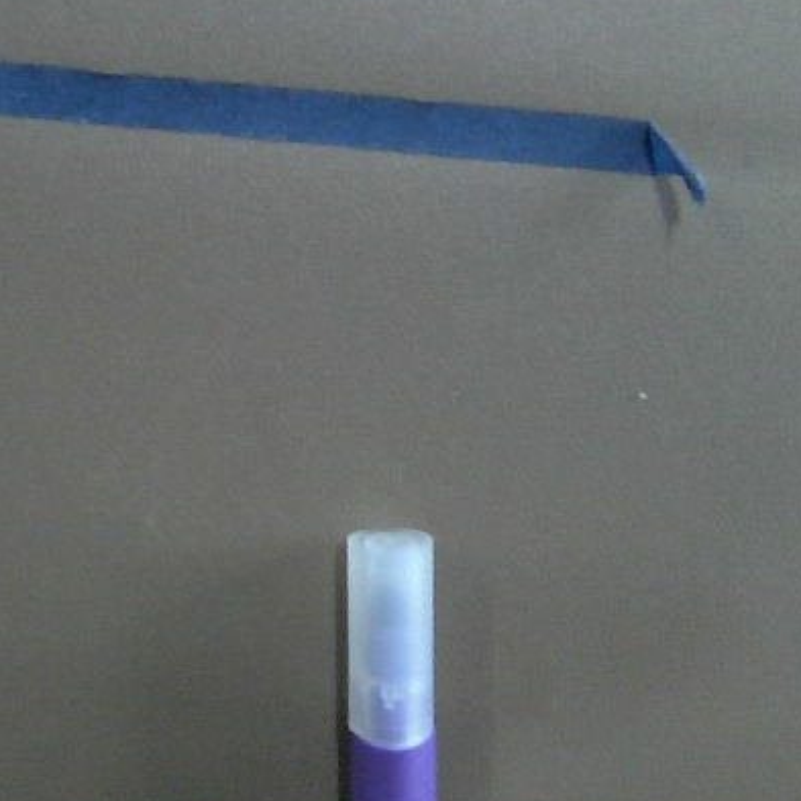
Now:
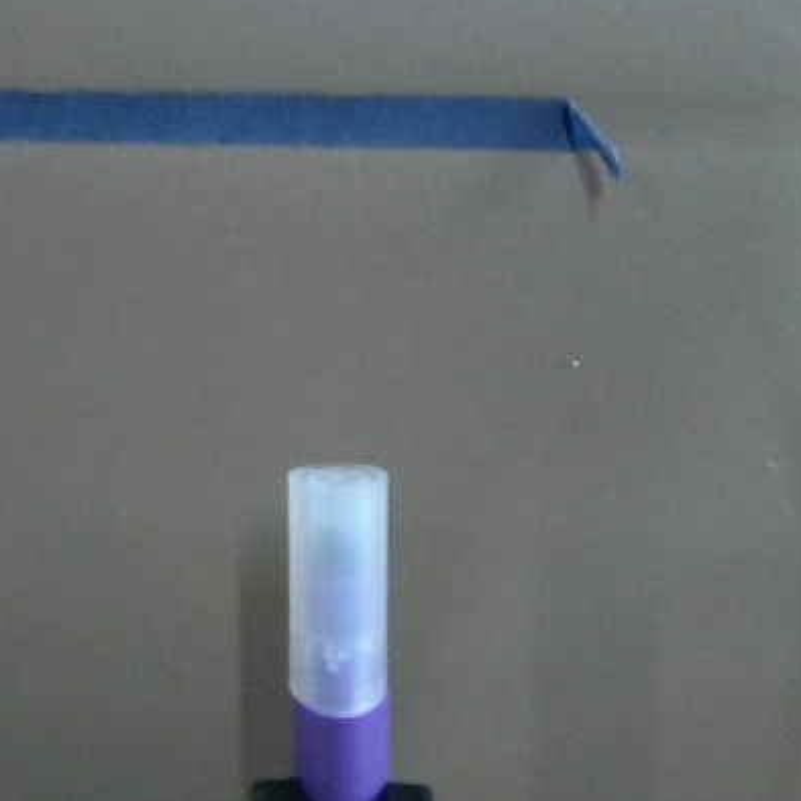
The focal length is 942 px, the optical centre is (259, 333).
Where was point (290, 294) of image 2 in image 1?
[349, 302]
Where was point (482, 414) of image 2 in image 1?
[540, 443]
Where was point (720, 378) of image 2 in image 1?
[791, 423]
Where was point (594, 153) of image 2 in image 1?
[676, 179]
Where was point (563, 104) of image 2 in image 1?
[646, 127]
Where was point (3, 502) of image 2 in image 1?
[26, 500]
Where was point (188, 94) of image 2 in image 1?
[260, 87]
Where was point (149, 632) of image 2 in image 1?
[170, 652]
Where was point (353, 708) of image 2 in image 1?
[405, 741]
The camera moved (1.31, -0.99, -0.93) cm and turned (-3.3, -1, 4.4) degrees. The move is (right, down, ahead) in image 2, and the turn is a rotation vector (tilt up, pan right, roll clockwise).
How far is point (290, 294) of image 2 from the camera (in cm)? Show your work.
Same point in image 1: (349, 302)
Lens distortion: small
With the camera's turn undone = (349, 302) rotated by (3.3, 1, -4.4) degrees = (361, 240)
Shift in x = 361 - 290 = 71 px
Pixels from centre = 361 - 259 = 102 px
Depth = (focal length · move right - pixels from centre · move ahead) / shift = (942 · 1.31 - 102 · (-0.93)) / 71 = (1234.02 - (-94.86)) / 71 = 1328.88 / 71 = 18.7 cm
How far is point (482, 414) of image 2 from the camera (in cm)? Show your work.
Same point in image 1: (540, 443)
Lens distortion: small
With the camera's turn undone = (540, 443) rotated by (3.3, 1, -4.4) degrees = (562, 366)
Shift in x = 562 - 482 = 80 px
Pixels from centre = 562 - 259 = 303 px
Depth = (focal length · move right - pixels from centre · move ahead) / shift = (942 · 1.31 - 303 · (-0.93)) / 80 = (1234.02 - (-281.79)) / 80 = 1515.81 / 80 = 18.9 cm
